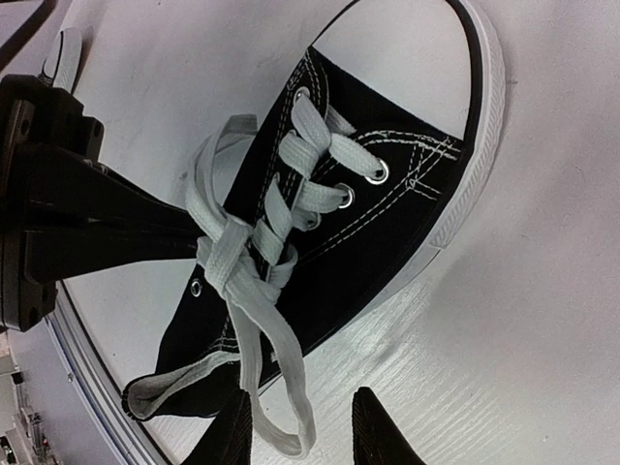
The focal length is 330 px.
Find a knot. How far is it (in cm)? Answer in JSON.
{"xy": [218, 257], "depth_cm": 10.4}
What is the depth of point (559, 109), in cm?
10.1
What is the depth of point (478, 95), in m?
0.092
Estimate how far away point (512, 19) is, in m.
0.106
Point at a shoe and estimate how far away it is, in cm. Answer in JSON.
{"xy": [360, 178], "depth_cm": 11.4}
